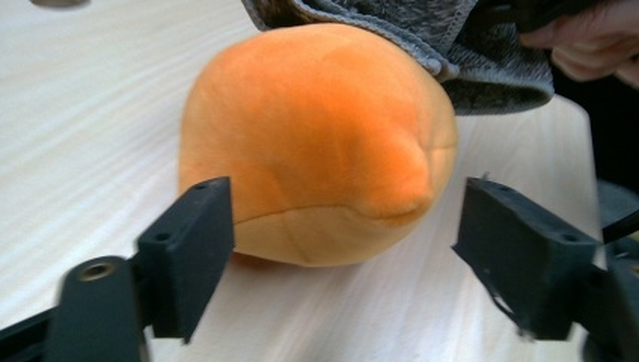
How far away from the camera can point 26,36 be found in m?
0.270

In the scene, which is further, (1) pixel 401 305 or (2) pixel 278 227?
(1) pixel 401 305

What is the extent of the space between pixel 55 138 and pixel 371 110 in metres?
0.212

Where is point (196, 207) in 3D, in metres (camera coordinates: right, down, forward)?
(-0.030, 0.006, 0.079)

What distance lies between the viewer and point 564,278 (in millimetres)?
66

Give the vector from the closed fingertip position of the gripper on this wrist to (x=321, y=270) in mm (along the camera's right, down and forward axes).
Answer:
(-8, 41, 64)

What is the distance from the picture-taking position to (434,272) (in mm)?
190

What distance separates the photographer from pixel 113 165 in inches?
7.85

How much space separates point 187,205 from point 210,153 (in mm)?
24

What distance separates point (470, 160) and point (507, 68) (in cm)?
12.1

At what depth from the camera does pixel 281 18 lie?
147 millimetres

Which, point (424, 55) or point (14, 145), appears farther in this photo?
point (14, 145)

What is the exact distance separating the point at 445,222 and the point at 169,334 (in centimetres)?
18.9

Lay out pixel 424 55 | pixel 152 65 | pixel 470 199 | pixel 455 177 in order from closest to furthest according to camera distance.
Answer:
pixel 470 199 → pixel 424 55 → pixel 455 177 → pixel 152 65

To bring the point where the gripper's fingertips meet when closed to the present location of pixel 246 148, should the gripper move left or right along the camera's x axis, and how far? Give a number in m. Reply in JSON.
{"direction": "left", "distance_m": 0.032}

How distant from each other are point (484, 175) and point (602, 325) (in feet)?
0.700

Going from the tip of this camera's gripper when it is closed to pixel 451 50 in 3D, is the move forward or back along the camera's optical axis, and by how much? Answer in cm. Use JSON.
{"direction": "forward", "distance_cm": 3.8}

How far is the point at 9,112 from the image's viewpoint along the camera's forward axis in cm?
21.3

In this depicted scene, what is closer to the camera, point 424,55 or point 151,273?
point 151,273

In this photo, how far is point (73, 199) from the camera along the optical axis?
0.179 meters

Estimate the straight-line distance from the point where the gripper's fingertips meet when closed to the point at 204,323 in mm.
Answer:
92

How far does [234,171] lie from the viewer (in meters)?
0.098

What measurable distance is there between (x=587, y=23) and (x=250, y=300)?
199 mm

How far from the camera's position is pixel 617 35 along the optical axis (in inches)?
6.28

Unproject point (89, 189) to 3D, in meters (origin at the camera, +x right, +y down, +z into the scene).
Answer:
(-0.131, 0.005, 0.185)

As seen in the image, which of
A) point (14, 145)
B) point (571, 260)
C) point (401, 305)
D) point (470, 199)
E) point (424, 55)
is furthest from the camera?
point (14, 145)

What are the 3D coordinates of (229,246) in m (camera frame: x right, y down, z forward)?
(-0.026, 0.019, 0.094)
